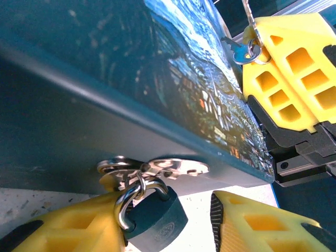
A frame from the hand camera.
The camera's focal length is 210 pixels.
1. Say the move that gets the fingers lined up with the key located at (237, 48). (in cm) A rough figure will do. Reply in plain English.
4 centimeters right and 6 centimeters up to line up with the key located at (237, 48).
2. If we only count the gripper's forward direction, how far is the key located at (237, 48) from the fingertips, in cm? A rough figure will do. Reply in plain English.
5 centimeters along the approach axis.
